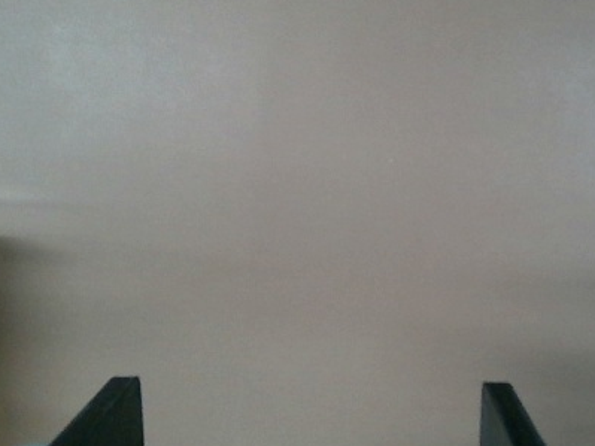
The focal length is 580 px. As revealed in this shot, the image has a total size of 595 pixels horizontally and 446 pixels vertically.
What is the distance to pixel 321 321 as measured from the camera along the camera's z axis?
555 mm

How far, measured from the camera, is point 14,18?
552 mm

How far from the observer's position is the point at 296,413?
568mm

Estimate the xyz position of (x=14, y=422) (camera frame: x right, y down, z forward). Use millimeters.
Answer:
(-274, 194, 603)

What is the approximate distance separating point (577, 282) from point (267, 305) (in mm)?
293

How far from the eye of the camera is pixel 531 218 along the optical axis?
1.711 feet

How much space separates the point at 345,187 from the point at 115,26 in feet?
0.856

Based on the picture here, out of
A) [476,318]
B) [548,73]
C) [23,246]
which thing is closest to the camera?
[548,73]

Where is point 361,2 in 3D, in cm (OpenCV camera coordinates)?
(5.9, -20.3, 51.4)

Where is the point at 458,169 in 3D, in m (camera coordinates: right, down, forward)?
(0.150, -0.050, 0.523)

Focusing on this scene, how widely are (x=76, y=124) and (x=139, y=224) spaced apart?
11.0 centimetres

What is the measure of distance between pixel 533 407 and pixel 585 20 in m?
0.368

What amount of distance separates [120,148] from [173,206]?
2.92 inches

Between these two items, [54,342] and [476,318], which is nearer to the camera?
[476,318]

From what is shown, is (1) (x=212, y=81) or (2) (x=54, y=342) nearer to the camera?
(1) (x=212, y=81)

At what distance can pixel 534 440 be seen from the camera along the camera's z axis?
11.7cm

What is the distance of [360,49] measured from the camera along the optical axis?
51.9 cm

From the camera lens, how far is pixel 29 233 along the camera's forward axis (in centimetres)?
57.6

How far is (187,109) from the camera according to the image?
544 millimetres

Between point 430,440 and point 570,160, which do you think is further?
point 430,440

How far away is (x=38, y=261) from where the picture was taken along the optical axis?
57.9 cm

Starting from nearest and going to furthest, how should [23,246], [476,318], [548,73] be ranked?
[548,73]
[476,318]
[23,246]

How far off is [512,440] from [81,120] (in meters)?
0.522
